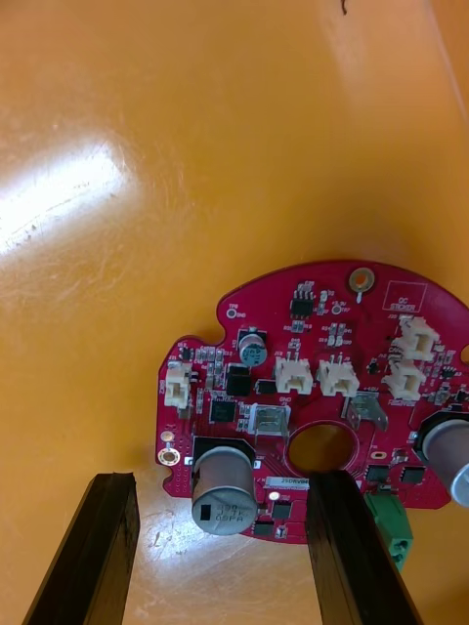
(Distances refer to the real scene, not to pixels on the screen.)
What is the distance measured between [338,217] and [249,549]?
0.341 feet

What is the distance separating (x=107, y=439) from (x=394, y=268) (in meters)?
0.090

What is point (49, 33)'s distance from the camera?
90mm

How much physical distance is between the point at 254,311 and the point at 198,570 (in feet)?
0.293

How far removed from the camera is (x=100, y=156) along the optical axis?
96mm

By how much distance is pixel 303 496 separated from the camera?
112 mm

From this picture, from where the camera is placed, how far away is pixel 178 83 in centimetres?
9.4

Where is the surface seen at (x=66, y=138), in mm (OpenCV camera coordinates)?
(-39, -41, 95)

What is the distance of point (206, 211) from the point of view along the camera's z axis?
0.327 feet

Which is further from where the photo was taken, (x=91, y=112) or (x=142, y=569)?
(x=142, y=569)

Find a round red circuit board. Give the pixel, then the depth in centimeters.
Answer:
[313,391], 9.8 centimeters

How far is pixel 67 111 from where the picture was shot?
0.308 feet

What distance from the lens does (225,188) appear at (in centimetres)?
9.9

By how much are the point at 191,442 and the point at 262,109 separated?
8.9 centimetres

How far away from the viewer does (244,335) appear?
92 millimetres

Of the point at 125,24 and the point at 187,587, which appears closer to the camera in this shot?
the point at 125,24

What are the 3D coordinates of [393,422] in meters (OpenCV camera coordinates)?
(0.045, 0.032, 0.103)
